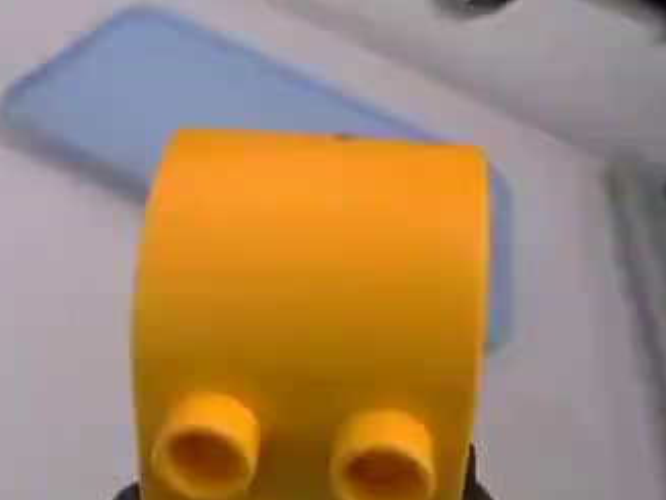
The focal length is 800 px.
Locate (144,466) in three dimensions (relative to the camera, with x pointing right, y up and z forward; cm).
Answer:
(-1.9, -2.2, 8.0)

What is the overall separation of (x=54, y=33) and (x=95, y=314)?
0.327m

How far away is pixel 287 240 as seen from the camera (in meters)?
0.075

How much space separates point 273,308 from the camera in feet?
0.244

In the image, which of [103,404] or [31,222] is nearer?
[103,404]

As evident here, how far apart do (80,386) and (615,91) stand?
0.690 meters

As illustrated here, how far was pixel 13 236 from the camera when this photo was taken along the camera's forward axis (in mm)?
454

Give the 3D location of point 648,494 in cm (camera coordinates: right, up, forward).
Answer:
(19.5, -15.2, 50.7)

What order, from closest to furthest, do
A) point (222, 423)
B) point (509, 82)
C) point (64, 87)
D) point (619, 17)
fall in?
point (222, 423) < point (64, 87) < point (619, 17) < point (509, 82)

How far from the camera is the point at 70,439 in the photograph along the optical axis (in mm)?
367

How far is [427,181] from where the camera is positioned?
0.080 meters

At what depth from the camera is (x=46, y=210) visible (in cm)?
48.2

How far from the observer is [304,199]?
7.8cm

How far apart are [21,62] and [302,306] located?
23.48 inches

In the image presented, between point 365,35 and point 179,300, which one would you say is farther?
point 365,35

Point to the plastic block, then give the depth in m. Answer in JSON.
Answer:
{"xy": [310, 267], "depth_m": 0.075}

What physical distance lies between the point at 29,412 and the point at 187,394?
12.81 inches

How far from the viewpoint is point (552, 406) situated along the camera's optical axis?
53.8cm
